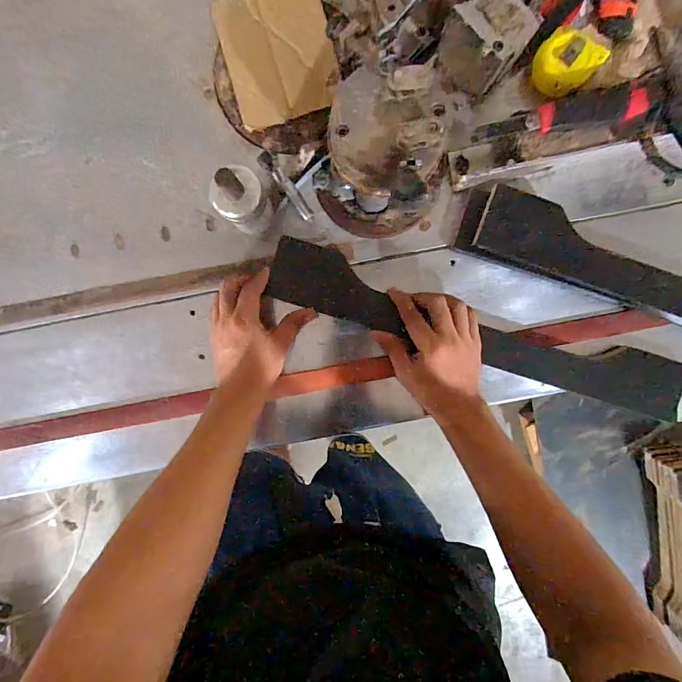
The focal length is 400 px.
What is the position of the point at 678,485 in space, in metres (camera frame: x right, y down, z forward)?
(1.039, 0.446, 1.236)

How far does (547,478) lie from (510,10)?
1.333 m

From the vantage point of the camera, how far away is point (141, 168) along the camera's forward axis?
0.528 meters

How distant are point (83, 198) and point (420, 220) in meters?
0.450

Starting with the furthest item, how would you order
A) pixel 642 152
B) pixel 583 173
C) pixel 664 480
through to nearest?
pixel 664 480, pixel 583 173, pixel 642 152

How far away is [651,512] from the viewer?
1325mm

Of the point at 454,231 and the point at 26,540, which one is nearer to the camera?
the point at 454,231

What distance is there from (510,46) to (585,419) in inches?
45.42

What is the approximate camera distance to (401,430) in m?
1.306

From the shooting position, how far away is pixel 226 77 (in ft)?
1.668

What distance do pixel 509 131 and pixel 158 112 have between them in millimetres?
441

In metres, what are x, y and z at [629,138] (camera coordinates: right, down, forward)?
(0.327, -0.229, 0.455)

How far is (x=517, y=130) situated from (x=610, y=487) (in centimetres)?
123.8

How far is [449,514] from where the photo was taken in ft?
4.031

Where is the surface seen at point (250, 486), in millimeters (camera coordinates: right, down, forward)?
(-117, 188, 519)

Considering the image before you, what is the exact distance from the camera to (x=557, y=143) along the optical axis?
0.458 m

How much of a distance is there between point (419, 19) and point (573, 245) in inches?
13.34

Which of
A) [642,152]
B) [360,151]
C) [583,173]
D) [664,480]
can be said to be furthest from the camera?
[664,480]

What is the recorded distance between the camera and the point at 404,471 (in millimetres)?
1309

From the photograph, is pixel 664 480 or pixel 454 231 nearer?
pixel 454 231

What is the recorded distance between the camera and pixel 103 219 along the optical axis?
0.535 m

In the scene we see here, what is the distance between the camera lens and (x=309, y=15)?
499 mm

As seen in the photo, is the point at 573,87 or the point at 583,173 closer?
the point at 573,87
